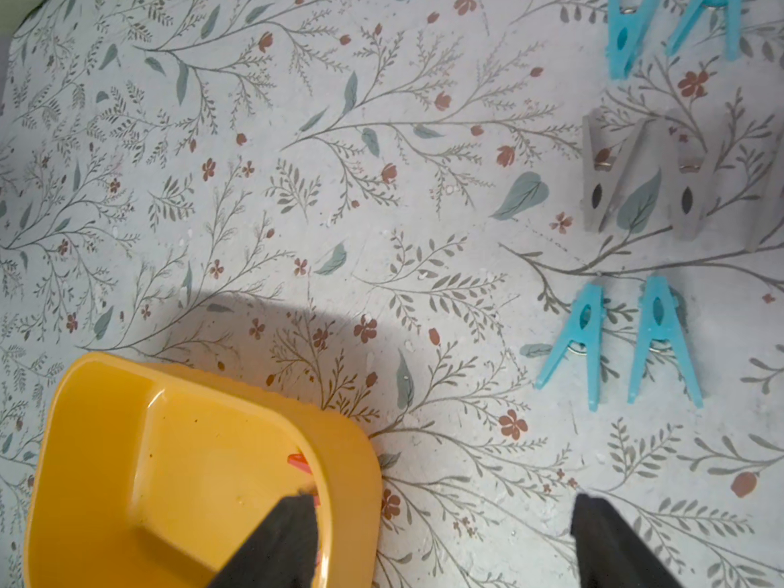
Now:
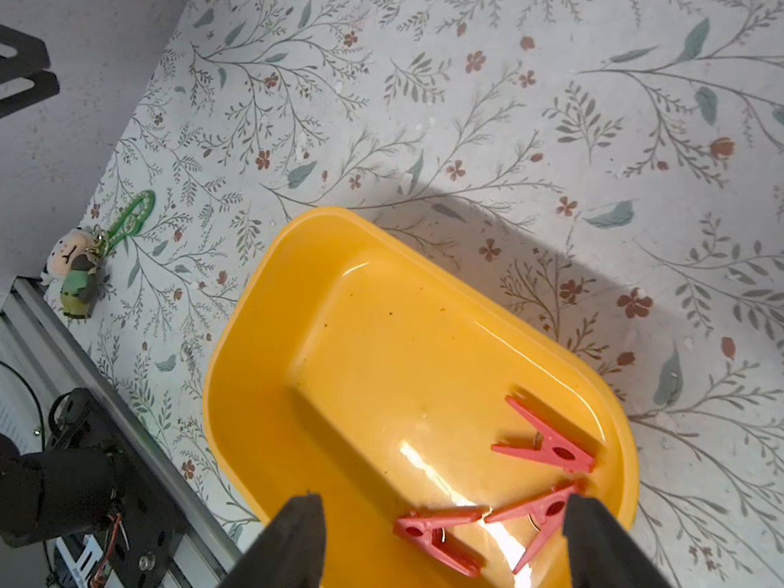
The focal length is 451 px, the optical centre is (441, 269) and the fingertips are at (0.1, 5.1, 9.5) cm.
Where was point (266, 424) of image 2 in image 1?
[111, 575]
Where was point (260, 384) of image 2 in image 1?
[100, 537]
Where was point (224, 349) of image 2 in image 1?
[33, 526]
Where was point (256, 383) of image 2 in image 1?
[95, 539]
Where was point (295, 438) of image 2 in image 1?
[146, 573]
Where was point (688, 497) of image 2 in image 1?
[441, 479]
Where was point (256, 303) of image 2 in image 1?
[56, 470]
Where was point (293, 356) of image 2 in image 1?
[128, 498]
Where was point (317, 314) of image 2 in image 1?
[139, 449]
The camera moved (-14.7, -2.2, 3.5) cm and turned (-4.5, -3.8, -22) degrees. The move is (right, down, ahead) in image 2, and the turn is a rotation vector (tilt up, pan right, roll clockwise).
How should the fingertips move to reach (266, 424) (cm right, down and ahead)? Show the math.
Same point in image 1: (111, 575)
Lens distortion: small
Corrected for the turn = (111, 575) rotated by (4.5, 3.8, 22) degrees = (90, 388)
Disparity in x = 90 - 266 = -176 px
Pixels from centre = 90 - 441 = -351 px
Depth = (focal length * move right - pixels from centre * move ahead) / disparity = (451 * (-14.7) - (-351) * 3.5) / (-176) = (-6629.7 - (-1228.5)) / (-176) = -5401.2 / (-176) = 30.7 cm
Right of the camera ~ -11.9 cm
Down from the camera ~ 9.9 cm
From the fingertips = (right, down, depth) - fingertips = (-11.9, 9.9, 30.7) - (0.1, 5.1, 9.5) = (-12.0, 4.8, 21.2) cm
Would closing now pinch that exact spot? no
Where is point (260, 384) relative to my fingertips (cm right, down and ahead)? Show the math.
Same point in image 1: (100, 537)
Lens distortion: small
Corrected for the turn = (100, 537) rotated by (4.5, 3.8, 22) degrees = (92, 352)
Disparity in x = 92 - 260 = -168 px
Pixels from centre = 92 - 441 = -349 px
Depth = (focal length * move right - pixels from centre * move ahead) / disparity = (451 * (-14.7) - (-349) * 3.5) / (-168) = (-6629.7 - (-1221.5)) / (-168) = -5408.2 / (-168) = 32.2 cm
Right of the camera ~ -13.0 cm
Down from the camera ~ 7.7 cm
From the fingertips = (right, down, depth) - fingertips = (-13.0, 7.7, 32.2) - (0.1, 5.1, 9.5) = (-13.1, 2.6, 22.7) cm
Would closing now pinch that exact spot? no
